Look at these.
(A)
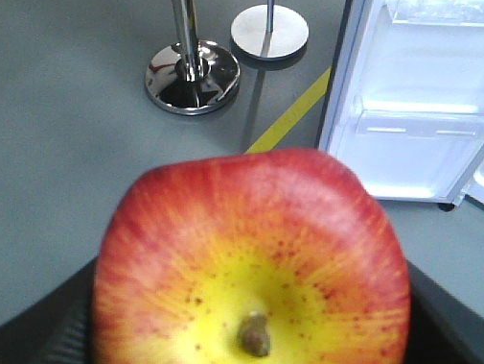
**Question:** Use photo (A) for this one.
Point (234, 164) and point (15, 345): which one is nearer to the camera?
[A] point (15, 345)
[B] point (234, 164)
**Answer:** A

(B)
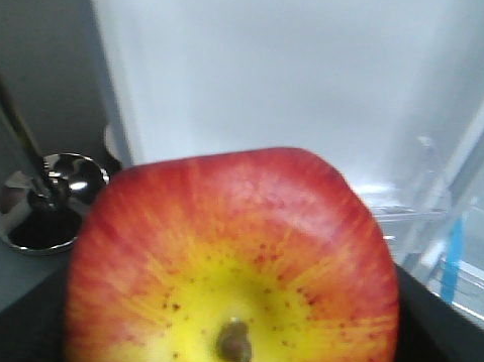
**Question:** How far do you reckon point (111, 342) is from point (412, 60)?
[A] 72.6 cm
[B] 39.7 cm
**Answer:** B

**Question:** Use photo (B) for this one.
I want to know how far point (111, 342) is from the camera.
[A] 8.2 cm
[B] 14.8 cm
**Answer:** A

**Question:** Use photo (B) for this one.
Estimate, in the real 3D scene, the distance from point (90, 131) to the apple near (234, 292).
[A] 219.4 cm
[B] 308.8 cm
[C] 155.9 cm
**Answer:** C

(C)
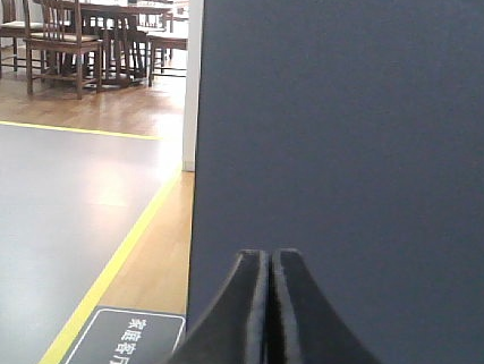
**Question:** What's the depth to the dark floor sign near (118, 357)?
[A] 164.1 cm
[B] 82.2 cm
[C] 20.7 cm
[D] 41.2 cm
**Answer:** A

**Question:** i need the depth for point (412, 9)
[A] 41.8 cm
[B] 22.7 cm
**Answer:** A

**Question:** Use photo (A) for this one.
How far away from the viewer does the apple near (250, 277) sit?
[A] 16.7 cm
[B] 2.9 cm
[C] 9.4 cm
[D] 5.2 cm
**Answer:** C

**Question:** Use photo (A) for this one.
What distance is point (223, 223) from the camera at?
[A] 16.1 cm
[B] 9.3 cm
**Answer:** B

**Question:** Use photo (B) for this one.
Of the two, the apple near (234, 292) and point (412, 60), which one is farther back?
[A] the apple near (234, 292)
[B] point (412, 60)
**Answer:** B

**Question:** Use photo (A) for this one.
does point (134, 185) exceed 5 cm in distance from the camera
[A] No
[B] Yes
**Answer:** B

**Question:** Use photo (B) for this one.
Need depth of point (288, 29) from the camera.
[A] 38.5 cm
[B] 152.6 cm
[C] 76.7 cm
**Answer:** A

